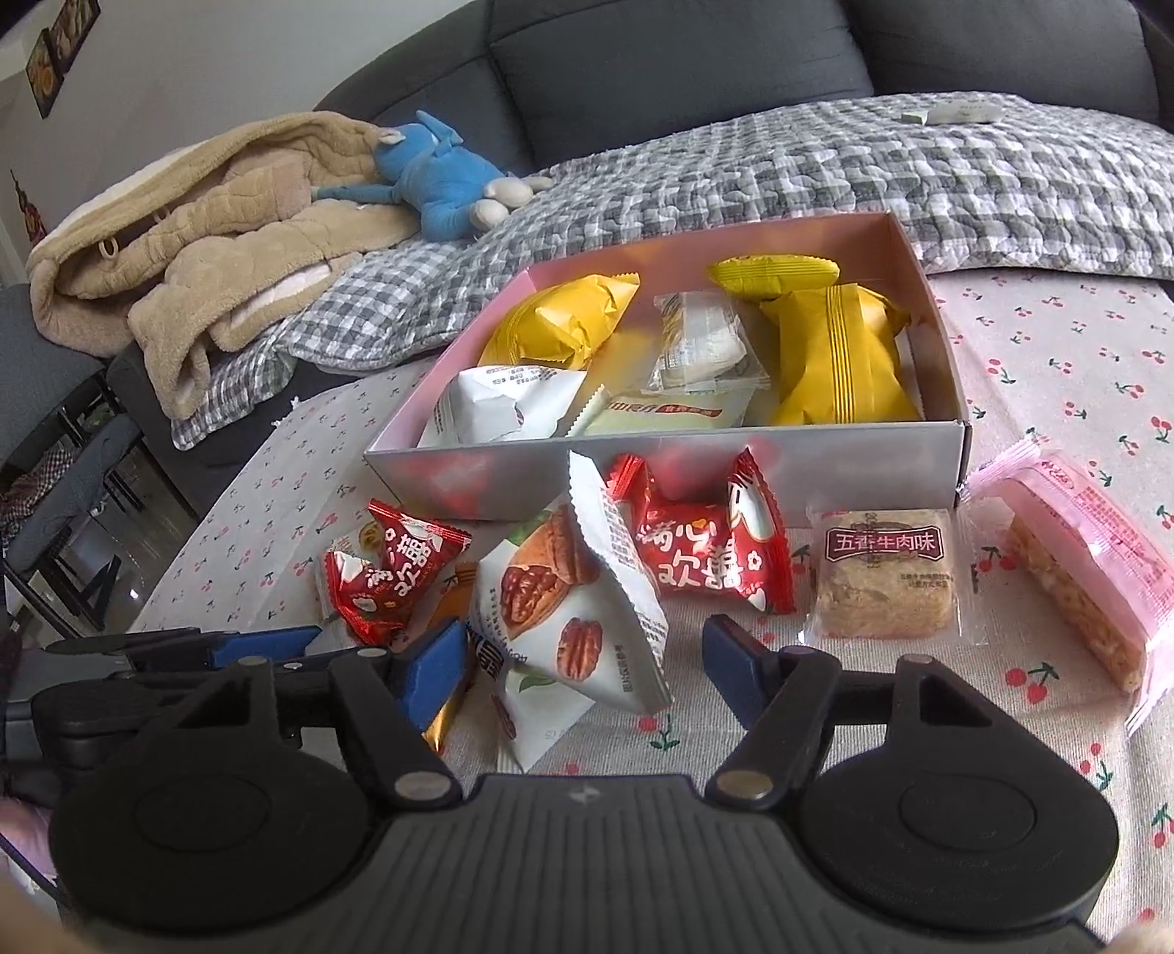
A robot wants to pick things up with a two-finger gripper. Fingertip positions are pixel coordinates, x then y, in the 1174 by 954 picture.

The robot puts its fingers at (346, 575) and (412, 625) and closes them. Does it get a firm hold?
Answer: Yes

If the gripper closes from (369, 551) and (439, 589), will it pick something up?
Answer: Yes

